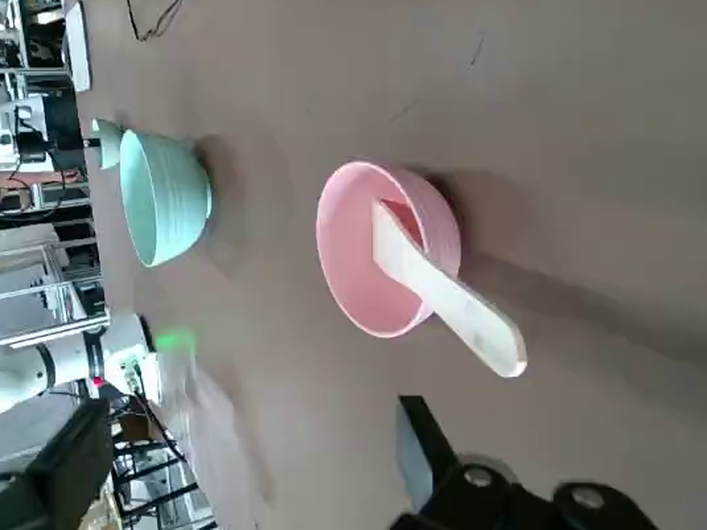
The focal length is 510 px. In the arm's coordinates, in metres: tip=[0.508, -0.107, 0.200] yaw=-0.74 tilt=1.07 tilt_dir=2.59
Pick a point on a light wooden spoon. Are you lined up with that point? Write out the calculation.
Light wooden spoon: pixel (485, 329)
Spot straight below the gripper: (633, 271)
Gap right in the image ≈ -0.011 m
Gap up in the image ≈ -0.013 m
Image right, in the arm's axes = (cos(yaw), sin(yaw)) = (cos(-0.74), sin(-0.74)) = (0.738, -0.674)
Image up, in the arm's axes = (-sin(yaw), cos(yaw)) = (0.674, 0.738)
Move = gap right × image right + gap up × image up = -0.011 × (0.738, -0.674) + (-0.013) × (0.674, 0.738) = (-0.017, -0.002) m
Goal = tip + move = (0.508, -0.107) + (-0.017, -0.002) = (0.491, -0.109) m
Length of the move = √((-0.017)² + (-0.002)²) = 0.017 m
Lined up (within 0.02 m)? 0.017 < 0.02, so yes
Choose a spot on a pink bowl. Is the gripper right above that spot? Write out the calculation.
Pink bowl: pixel (377, 303)
Spot straight below the gripper: (633, 271)
Gap right in the image ≈ -0.148 m
Gap up in the image ≈ -0.068 m
Image right, in the arm's axes = (cos(yaw), sin(yaw)) = (cos(-0.74), sin(-0.74)) = (0.738, -0.674)
Image up, in the arm's axes = (-sin(yaw), cos(yaw)) = (0.674, 0.738)
Move = gap right × image right + gap up × image up = -0.148 × (0.738, -0.674) + (-0.068) × (0.674, 0.738) = (-0.155, 0.050) m
Goal = tip + move = (0.508, -0.107) + (-0.155, 0.050) = (0.353, -0.057) m
Length of the move = √((-0.155)² + 0.050²) = 0.163 m
Lined up (within 0.02 m)? 0.163 ≥ 0.02, so no
